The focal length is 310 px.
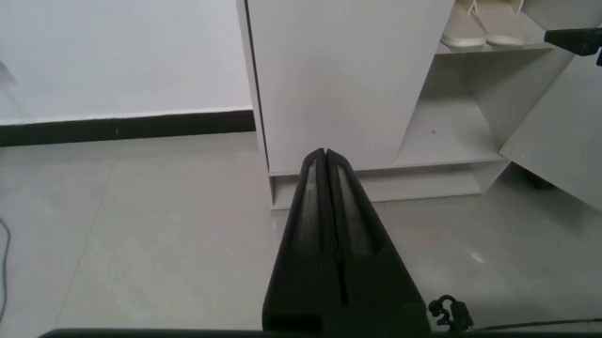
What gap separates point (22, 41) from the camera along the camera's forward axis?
22.50 inches

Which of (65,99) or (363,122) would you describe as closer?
(363,122)

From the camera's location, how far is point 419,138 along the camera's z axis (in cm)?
58.9

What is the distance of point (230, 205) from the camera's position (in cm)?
66.1

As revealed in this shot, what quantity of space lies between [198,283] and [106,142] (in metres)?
0.438

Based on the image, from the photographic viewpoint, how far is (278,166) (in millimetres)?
528

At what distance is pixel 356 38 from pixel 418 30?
0.073m

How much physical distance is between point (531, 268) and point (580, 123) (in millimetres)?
298

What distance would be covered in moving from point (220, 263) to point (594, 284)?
0.705m

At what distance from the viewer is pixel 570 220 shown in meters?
0.645

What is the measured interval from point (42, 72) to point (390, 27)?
67.5cm

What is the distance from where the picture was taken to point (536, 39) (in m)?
0.450

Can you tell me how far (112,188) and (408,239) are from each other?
646mm

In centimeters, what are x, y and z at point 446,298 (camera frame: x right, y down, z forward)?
(26.7, 22.7, 54.8)

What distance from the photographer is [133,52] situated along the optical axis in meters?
0.601

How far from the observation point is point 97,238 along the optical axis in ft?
2.028

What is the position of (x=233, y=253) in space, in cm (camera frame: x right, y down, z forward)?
(-12.6, 15.9, 60.3)

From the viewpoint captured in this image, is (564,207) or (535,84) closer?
(535,84)

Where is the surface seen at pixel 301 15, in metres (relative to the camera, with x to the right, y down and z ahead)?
(0.004, -0.169, 0.331)

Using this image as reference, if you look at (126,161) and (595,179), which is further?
(126,161)

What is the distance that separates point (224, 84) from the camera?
674 mm
